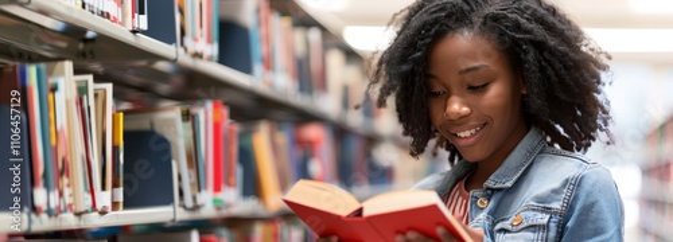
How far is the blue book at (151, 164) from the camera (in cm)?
202.5
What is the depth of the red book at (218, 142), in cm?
233.6
